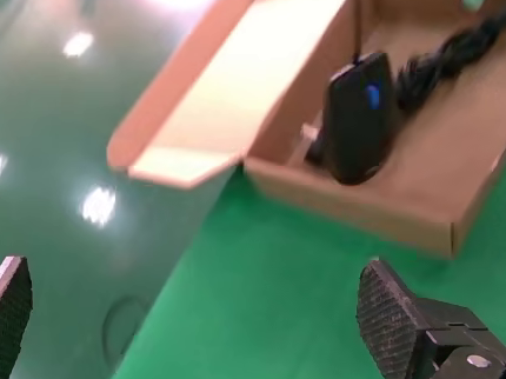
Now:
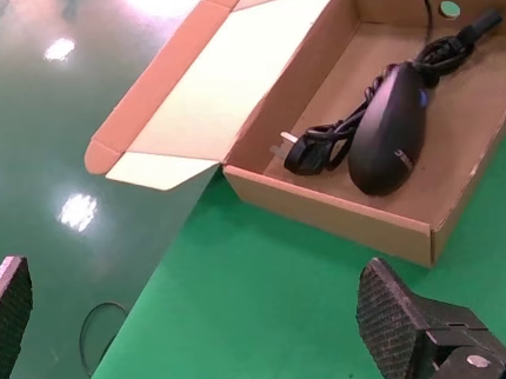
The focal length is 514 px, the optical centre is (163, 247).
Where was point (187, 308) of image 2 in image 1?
[208, 302]
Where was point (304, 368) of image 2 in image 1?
[324, 361]
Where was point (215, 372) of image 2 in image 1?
[236, 364]
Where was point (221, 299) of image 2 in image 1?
[241, 292]
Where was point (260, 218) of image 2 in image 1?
[280, 212]
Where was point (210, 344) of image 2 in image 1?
[230, 337]
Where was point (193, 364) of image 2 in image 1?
[214, 356]
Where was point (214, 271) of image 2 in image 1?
[234, 265]
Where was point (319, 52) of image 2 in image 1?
[338, 45]
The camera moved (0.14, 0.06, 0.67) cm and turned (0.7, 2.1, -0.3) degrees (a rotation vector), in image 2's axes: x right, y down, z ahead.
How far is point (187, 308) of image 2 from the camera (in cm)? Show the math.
Same point in image 1: (208, 302)
Lens distortion: small
With the camera's turn undone = (208, 302) rotated by (-0.7, -2.1, 0.3) degrees = (189, 308)
Parallax in x = 189 - 187 = 2 px, too small to triangulate
Depth by eye ≈ 45.1 cm
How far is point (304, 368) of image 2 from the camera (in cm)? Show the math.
Same point in image 1: (324, 361)
Lens distortion: small
With the camera's turn undone = (324, 361) rotated by (-0.7, -2.1, 0.3) degrees = (303, 367)
Parallax in x = 303 - 304 = -1 px, too small to triangulate
Depth by eye ≈ 38.7 cm
